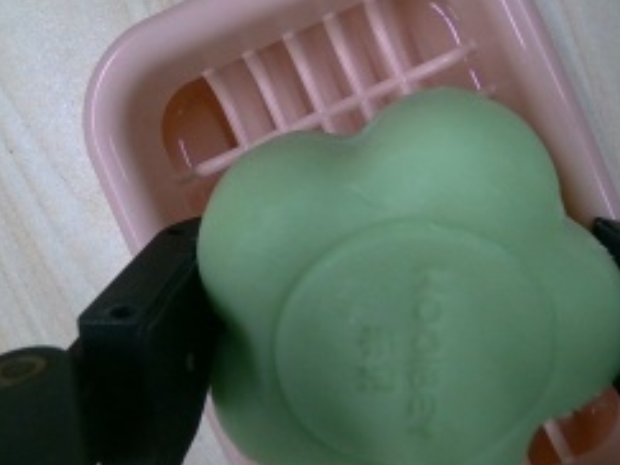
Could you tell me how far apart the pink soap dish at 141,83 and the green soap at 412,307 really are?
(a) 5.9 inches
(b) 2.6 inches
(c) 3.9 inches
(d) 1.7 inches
(b) 2.6 inches
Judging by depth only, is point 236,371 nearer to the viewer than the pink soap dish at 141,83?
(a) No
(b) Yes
(b) Yes
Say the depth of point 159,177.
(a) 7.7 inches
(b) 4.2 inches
(b) 4.2 inches
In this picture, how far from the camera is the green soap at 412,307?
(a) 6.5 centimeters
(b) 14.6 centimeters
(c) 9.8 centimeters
(a) 6.5 centimeters
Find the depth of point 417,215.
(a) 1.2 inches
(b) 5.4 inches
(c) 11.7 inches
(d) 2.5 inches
(d) 2.5 inches
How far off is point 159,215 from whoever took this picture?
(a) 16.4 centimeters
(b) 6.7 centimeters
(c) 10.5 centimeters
(c) 10.5 centimeters
